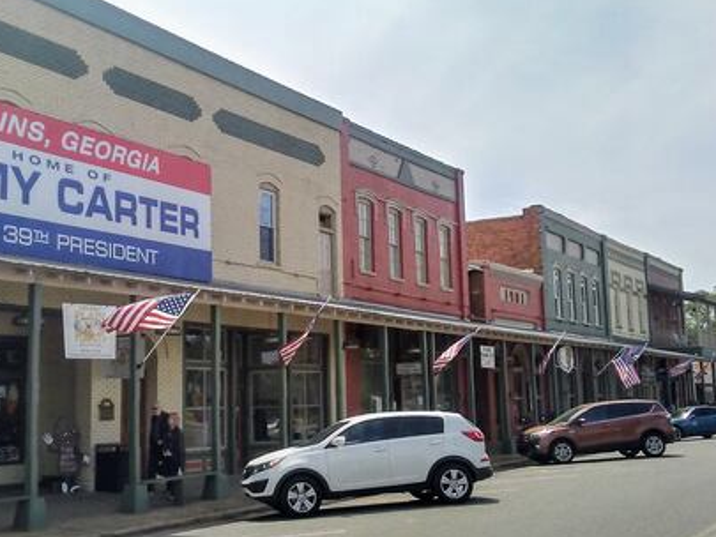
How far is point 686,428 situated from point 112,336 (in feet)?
95.6

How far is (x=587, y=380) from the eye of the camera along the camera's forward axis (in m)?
42.3

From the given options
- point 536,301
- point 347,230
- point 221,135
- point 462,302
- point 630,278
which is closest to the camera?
point 221,135

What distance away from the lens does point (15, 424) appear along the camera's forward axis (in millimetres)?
17762

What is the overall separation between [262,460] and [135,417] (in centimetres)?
223

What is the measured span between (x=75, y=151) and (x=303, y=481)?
7513 mm

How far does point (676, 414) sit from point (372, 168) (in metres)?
20.0

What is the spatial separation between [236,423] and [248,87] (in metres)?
7.90

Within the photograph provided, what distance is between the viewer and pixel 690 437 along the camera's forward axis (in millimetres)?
40696

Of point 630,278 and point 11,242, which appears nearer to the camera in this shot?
point 11,242

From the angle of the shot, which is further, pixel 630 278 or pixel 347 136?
pixel 630 278

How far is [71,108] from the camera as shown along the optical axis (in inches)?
701

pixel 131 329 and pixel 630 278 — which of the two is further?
pixel 630 278

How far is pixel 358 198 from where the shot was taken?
26.9m

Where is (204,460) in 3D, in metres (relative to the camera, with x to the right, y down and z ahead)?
(-3.35, 4.19, 20.66)

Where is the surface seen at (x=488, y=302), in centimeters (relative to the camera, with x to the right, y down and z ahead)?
(454, 120, 3370)

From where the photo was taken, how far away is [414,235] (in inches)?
1175

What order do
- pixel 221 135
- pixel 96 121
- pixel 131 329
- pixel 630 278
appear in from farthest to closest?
pixel 630 278, pixel 221 135, pixel 96 121, pixel 131 329

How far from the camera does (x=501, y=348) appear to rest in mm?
33203

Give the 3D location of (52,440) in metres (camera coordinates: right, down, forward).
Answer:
(-5.76, 3.25, 17.67)

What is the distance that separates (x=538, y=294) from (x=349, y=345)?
1533 centimetres

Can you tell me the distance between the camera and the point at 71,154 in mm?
17402

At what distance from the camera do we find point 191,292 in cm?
1603
